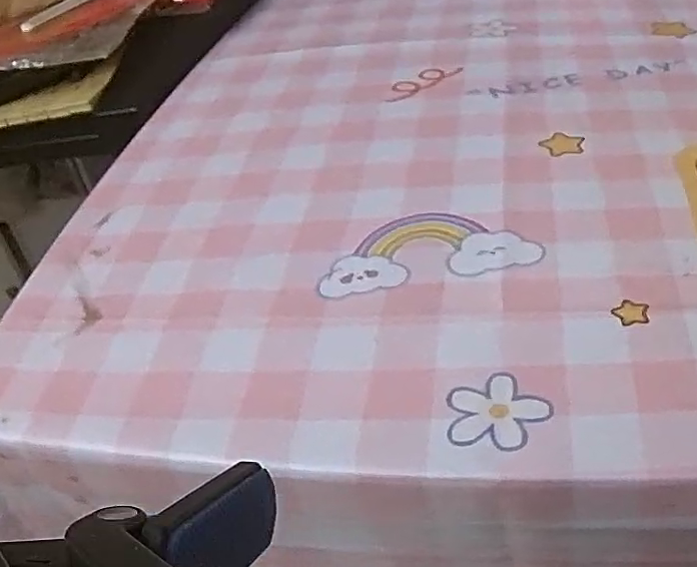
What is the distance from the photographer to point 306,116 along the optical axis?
0.493 m

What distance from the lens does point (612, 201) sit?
1.196 feet

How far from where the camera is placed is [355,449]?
0.280 metres

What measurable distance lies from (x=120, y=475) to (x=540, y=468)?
176 millimetres

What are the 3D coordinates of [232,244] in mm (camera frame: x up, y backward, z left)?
(20, -396, 62)

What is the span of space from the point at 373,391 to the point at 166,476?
94 mm

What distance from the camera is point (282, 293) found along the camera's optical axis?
0.357 meters

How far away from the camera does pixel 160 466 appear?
29.6 cm

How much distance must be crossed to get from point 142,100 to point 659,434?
45.4cm

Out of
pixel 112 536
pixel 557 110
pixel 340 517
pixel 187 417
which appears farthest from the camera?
pixel 557 110

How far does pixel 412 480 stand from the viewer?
0.871 feet

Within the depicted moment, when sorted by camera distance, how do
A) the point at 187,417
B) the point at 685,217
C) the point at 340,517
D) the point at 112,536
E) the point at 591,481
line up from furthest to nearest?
the point at 685,217, the point at 187,417, the point at 340,517, the point at 591,481, the point at 112,536

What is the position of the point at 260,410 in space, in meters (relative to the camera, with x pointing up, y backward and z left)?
(-0.051, -0.303, 0.037)

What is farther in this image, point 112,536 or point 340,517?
point 340,517

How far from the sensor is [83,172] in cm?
109.6

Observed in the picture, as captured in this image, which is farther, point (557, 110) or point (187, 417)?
point (557, 110)

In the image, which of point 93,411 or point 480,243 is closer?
point 93,411

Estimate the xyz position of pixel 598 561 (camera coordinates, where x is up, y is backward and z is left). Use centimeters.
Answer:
(-10.8, -26.3, -9.3)

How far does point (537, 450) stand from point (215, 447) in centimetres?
12.6

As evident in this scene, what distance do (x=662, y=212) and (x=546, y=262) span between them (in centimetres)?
7.2

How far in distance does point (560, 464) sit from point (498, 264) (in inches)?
4.56

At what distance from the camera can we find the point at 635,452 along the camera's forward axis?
25.1 cm

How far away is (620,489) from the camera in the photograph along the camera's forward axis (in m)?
0.245
